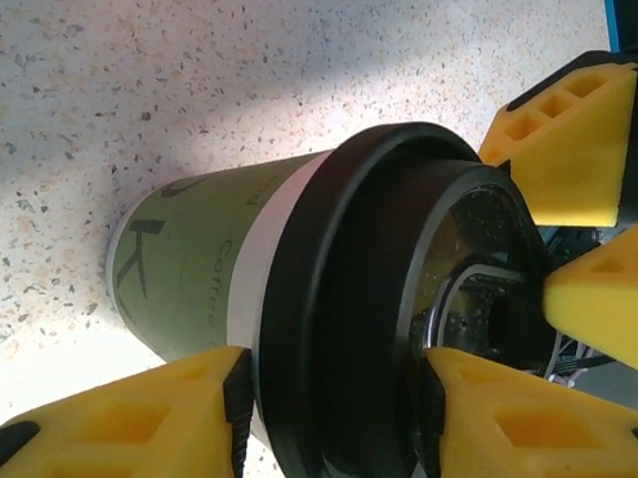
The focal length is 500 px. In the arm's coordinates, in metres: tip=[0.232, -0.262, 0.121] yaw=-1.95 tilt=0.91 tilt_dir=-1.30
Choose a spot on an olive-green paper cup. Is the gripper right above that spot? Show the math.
Olive-green paper cup: at (190, 260)
Going straight down, the gripper lands at: (331, 372)
Offset right in the image ≈ -0.004 m
Offset up in the image ≈ 0.017 m
Image right, in the arm's axes = (cos(yaw), sin(yaw)) = (cos(-1.95), sin(-1.95)) = (-0.370, -0.929)
Image up, in the arm's axes = (-sin(yaw), cos(yaw)) = (0.929, -0.370)
Move = offset right · image right + offset up · image up = -0.004 · (-0.370, -0.929) + 0.017 · (0.929, -0.370) = (0.017, -0.003) m
Goal = tip + move = (0.232, -0.262) + (0.017, -0.003) = (0.249, -0.265) m
Length of the move = √(0.017² + (-0.003)²) = 0.017 m
Lined up (within 0.02 m)? 0.017 < 0.02, so yes
